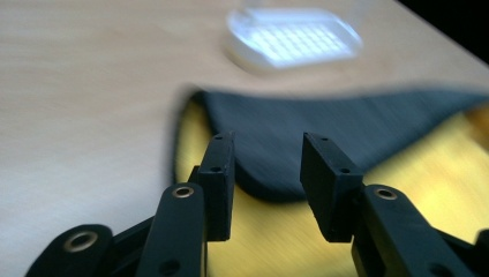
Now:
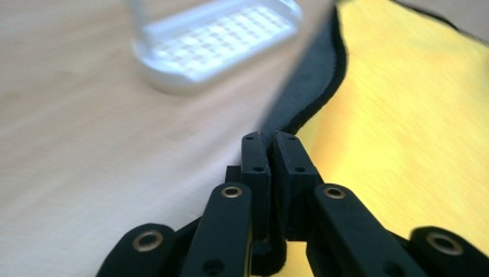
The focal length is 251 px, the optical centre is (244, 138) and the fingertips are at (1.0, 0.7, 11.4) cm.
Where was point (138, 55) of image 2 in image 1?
[232, 29]
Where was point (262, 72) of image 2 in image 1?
[321, 78]
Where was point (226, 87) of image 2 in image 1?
[293, 80]
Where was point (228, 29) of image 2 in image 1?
[301, 38]
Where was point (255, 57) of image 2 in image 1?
[319, 65]
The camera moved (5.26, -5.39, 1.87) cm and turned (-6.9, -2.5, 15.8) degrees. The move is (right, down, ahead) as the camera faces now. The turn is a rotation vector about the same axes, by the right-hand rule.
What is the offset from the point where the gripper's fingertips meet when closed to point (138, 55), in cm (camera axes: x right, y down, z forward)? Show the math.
Same point in image 1: (232, 29)
Lens distortion: small
Without the rotation = (232, 29) rotated by (6.9, 2.5, -15.8) degrees = (207, -2)
Disparity in x = 207 - 138 = 69 px
Pixels from centre = 207 - 244 = -37 px
Depth = (focal length * move right - pixels from centre * move ahead) / disparity = (251 * 5.26 - (-37) * 1.87) / 69 = (1320.26 - (-69.19)) / 69 = 1389.45 / 69 = 20.1 cm
Right of the camera = (x - centre x) * depth / focal length = (138 - 244) * 20.1 / 251 = -8.5 cm
Down from the camera = (y - centre y) * depth / focal length = (55 - 138) * 20.1 / 251 = -6.6 cm
From the fingertips = (right, down, depth) - fingertips = (-8.5, -6.6, 20.1) - (1.0, 0.7, 11.4) = (-9.5, -7.3, 8.7) cm
Between the fingers? no
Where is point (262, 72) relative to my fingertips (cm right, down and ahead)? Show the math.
Same point in image 1: (321, 78)
Lens distortion: small
Without the rotation = (321, 78) rotated by (6.9, 2.5, -15.8) degrees = (312, 23)
Disparity in x = 312 - 262 = 50 px
Pixels from centre = 312 - 244 = 68 px
Depth = (focal length * move right - pixels from centre * move ahead) / disparity = (251 * 5.26 - 68 * 1.87) / 50 = (1320.26 - 127.16) / 50 = 1193.1 / 50 = 23.9 cm
Right of the camera = (x - centre x) * depth / focal length = (262 - 244) * 23.9 / 251 = 1.7 cm
Down from the camera = (y - centre y) * depth / focal length = (72 - 138) * 23.9 / 251 = -6.3 cm
From the fingertips = (right, down, depth) - fingertips = (1.7, -6.3, 23.9) - (1.0, 0.7, 11.4) = (0.7, -7.0, 12.5) cm
Between the fingers? no
